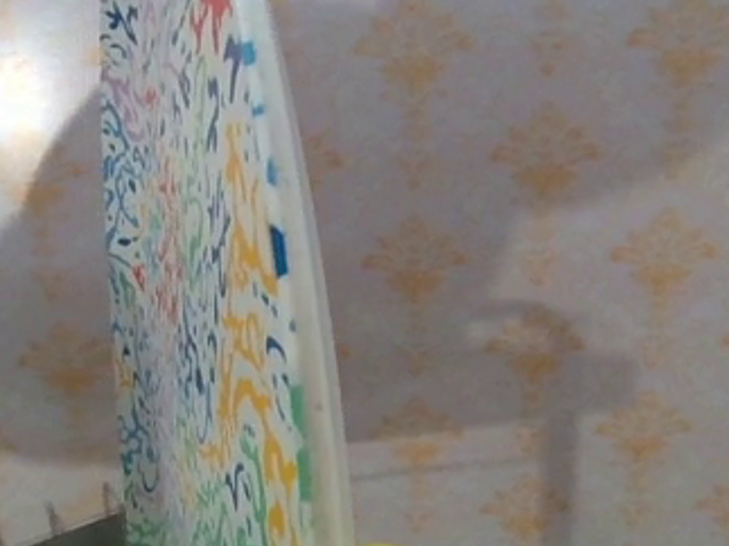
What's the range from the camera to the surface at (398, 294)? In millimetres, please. ~520 millimeters
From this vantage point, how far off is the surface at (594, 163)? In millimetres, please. ~487 millimeters
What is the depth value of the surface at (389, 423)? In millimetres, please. ~557 millimeters
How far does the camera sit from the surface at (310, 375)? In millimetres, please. ~72 millimeters
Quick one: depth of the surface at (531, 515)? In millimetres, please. ~588 millimeters
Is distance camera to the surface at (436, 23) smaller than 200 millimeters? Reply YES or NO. NO
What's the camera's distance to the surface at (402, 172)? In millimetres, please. ~489 millimeters
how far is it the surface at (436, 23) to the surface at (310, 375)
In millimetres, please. ~409 millimeters
